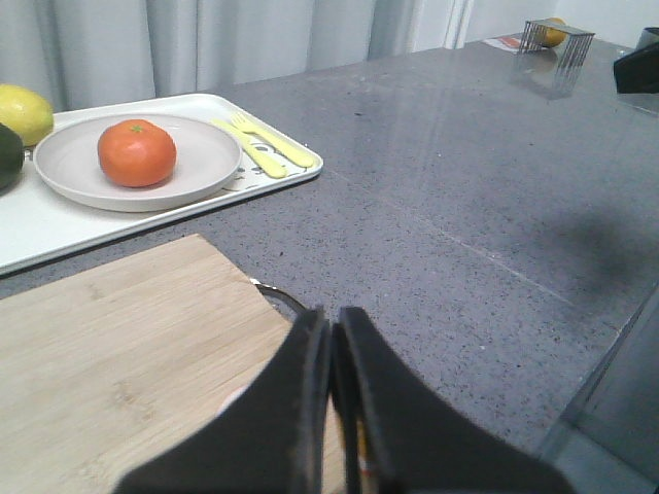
Need the farther of the spot at pixel (x=268, y=26) and the spot at pixel (x=459, y=288) from the camera.
(A) the spot at pixel (x=268, y=26)
(B) the spot at pixel (x=459, y=288)
(A)
What is the depth separation between the spot at pixel (x=170, y=387) and the spot at pixel (x=164, y=191), the farther of the two?
(A) 86.7 cm
(B) 20.4 cm
(C) 42.0 cm
(B)
Camera distance of the spot at pixel (x=388, y=468)?
(A) 3.7 cm
(B) 6.1 cm
(B)
Given the spot at pixel (x=143, y=437) and the spot at pixel (x=430, y=273), return the one closer to the camera.
(A) the spot at pixel (x=143, y=437)
(B) the spot at pixel (x=430, y=273)
(A)
What is the true 3D distance from the spot at pixel (x=430, y=273) to the spot at pixel (x=459, y=288)?
(A) 4.9 cm
(B) 2.8 cm
(C) 0.9 cm
(D) 1.6 cm
(B)
